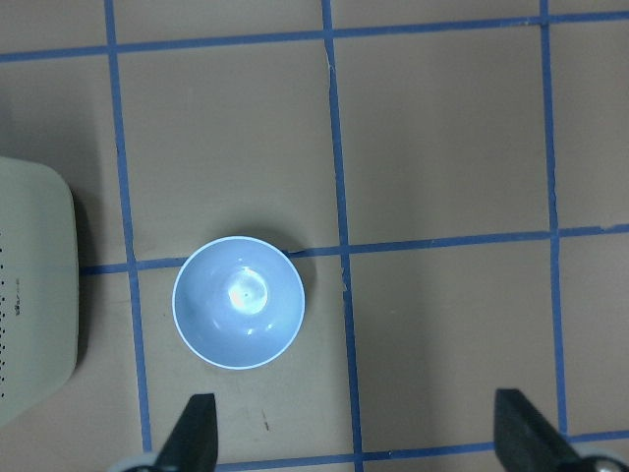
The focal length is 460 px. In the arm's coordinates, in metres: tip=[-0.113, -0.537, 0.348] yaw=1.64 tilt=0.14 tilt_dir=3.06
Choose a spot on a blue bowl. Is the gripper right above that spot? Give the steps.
Blue bowl: at (239, 300)
Going straight down, the gripper lands at: (324, 295)
Error right in the image ≈ -0.097 m
Error up in the image ≈ -0.003 m
Image right, in the arm's axes = (cos(yaw), sin(yaw)) = (cos(1.64), sin(1.64)) = (-0.069, 0.998)
Image up, in the arm's axes = (-sin(yaw), cos(yaw)) = (-0.998, -0.069)
Move = error right · image right + error up · image up = -0.097 · (-0.069, 0.998) + (-0.003) · (-0.998, -0.069) = (0.010, -0.097) m
New position = tip + move = (-0.113, -0.537) + (0.010, -0.097) = (-0.103, -0.634) m
Distance to move = √(0.010² + (-0.097)²) = 0.098 m
Lined up (within 0.02 m)? 0.098 ≥ 0.02, so no
